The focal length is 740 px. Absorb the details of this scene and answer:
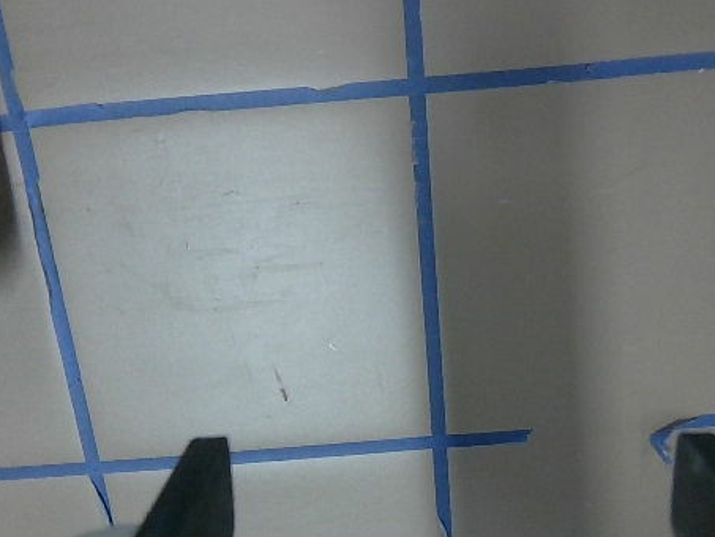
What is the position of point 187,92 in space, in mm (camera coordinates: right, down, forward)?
(-99, -102, 436)

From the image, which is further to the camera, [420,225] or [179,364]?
[179,364]

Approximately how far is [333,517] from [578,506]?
171 millimetres

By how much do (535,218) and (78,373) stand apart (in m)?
0.310

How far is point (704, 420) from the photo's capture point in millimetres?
484

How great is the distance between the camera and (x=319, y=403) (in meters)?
0.491

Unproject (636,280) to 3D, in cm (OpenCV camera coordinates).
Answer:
(17.6, 0.7, 45.8)

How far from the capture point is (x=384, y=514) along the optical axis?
51.4 centimetres

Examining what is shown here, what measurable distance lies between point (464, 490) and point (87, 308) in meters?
0.277

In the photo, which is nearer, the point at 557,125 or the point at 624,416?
the point at 557,125

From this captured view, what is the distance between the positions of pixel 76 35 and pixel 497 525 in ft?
1.358

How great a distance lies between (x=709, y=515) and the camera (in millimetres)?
124

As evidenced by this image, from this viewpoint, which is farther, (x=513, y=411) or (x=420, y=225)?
(x=513, y=411)

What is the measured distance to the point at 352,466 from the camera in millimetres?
504

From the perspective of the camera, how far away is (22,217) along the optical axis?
0.462m

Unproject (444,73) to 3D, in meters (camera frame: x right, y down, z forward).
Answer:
(0.050, -0.113, 0.426)

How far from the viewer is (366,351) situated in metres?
0.479

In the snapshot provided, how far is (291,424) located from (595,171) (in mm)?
255

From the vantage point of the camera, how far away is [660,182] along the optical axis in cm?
43.9

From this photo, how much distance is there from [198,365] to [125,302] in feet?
0.200

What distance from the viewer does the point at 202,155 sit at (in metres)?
0.446
